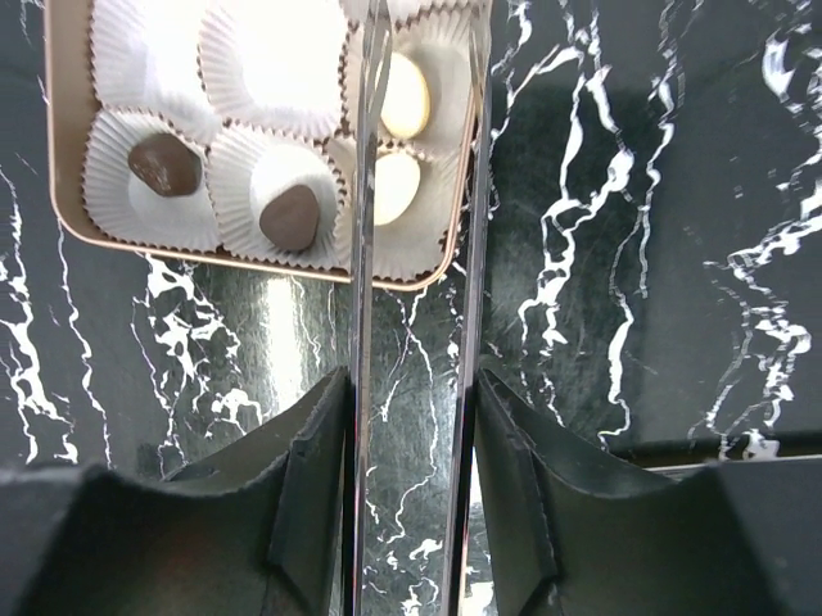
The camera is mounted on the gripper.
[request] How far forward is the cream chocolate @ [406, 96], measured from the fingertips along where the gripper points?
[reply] About 0.155 meters.
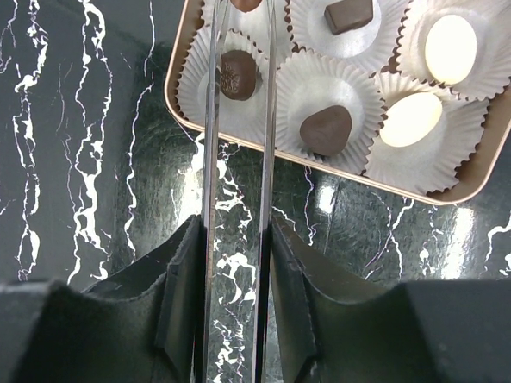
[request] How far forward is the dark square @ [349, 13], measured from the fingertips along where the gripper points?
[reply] About 0.125 meters.
